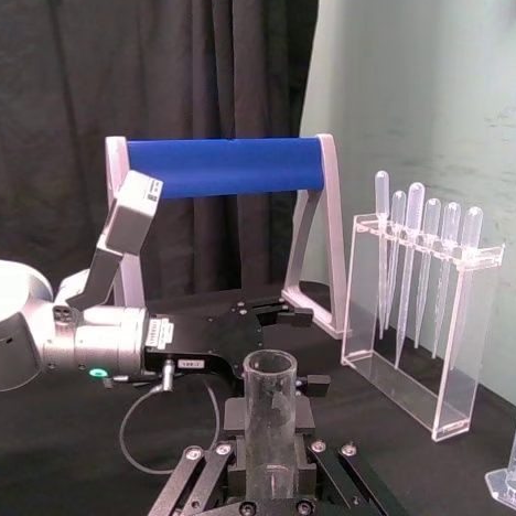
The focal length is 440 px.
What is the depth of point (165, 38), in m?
1.003
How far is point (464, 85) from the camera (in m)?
0.789
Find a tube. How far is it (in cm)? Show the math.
Position in the image: (267, 474)
Endpoints: (245, 425), (294, 425)
Apparent span = 294 − 245 = 49 px
Actual span ≈ 1.6 cm
Distance from the camera = focal length × actual span ÷ apparent span = 440 × 1.6 ÷ 49 = 14.4 cm
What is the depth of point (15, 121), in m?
1.064
